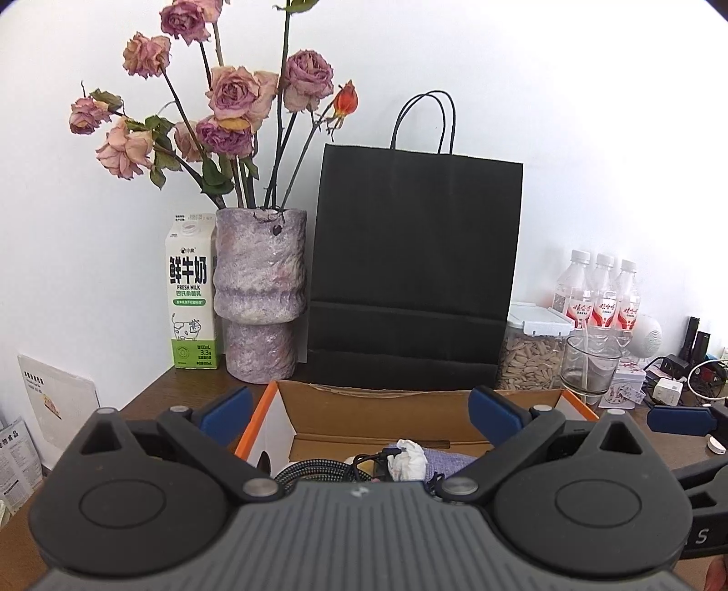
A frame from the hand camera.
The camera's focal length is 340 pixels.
[request] Taking point x=477, y=399 as the closer one, how much farther is point x=204, y=258? Reply in plain English.
[reply] The range offset of point x=204, y=258 beyond point x=477, y=399 is 31.3 cm.
[request] Quick one: depth of point x=588, y=373? Reply in plain English.
[reply] The range from the camera to point x=588, y=373 is 36.8 cm.
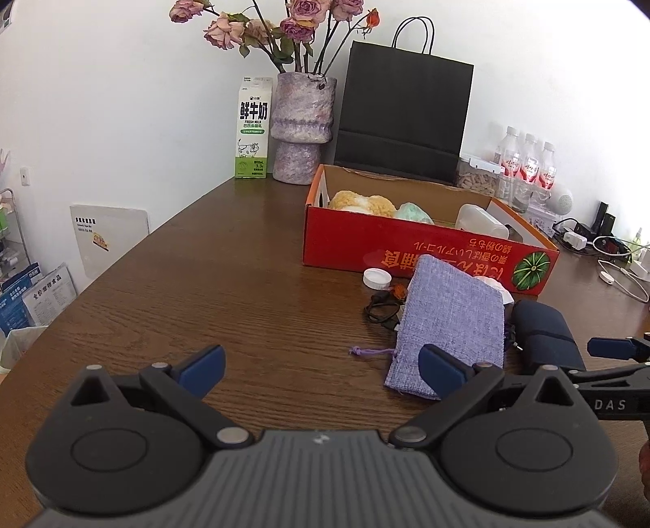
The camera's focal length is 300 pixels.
[request] Taking point x=449, y=436 as the closer one, how much farther is point x=437, y=371? Reply in plain English.
[reply] The range offset of point x=437, y=371 beyond point x=449, y=436 is 6.0 cm.
[request] Quick one: depth of point x=352, y=268? Reply in plain English.
[reply] The range from the camera to point x=352, y=268 is 33.7 cm.
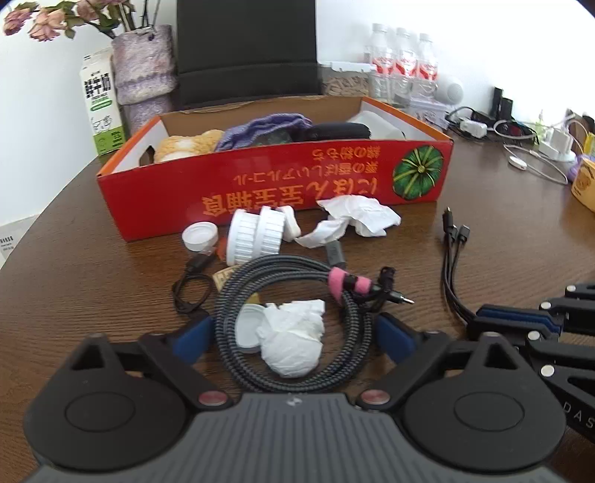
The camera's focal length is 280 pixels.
[request] Taking point x=331, y=213 as the closer one, how much farther is point x=328, y=100? Reply in plain English.
[reply] The range offset of point x=328, y=100 beyond point x=331, y=213 is 17.5 cm.
[request] Quick one: depth of point x=472, y=291? Reply in plain English.
[reply] The range from the camera to point x=472, y=291 is 17.6 cm.
